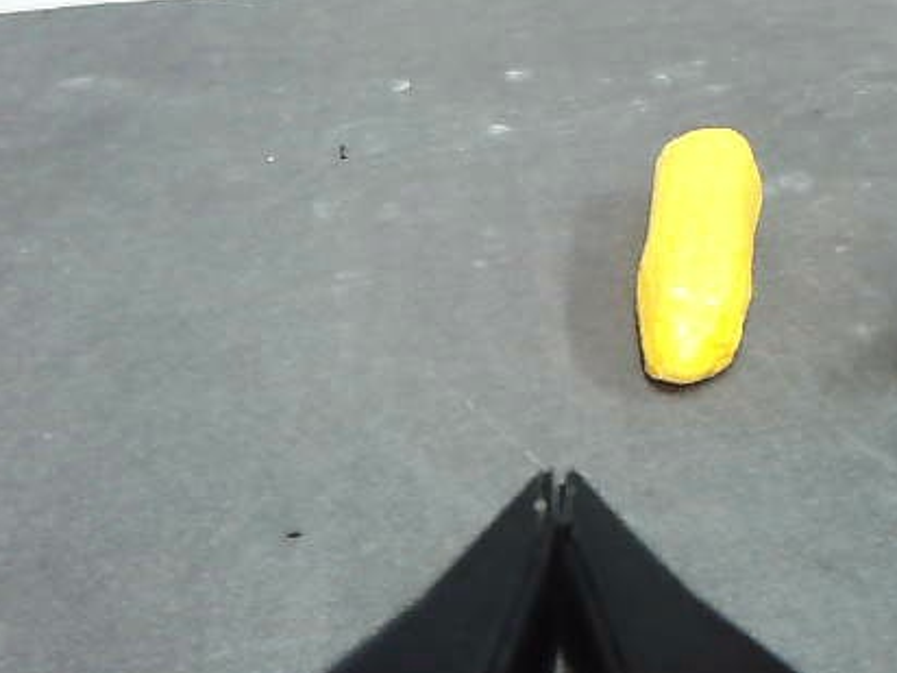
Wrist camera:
Is the pixel column number of the yellow corn cob higher than that of the image's centre column?
A: yes
B: no
A
If an object sitting exactly at the photo's centre swapped places with the yellow corn cob, which way would that object move, right or left?
A: left
B: right
B
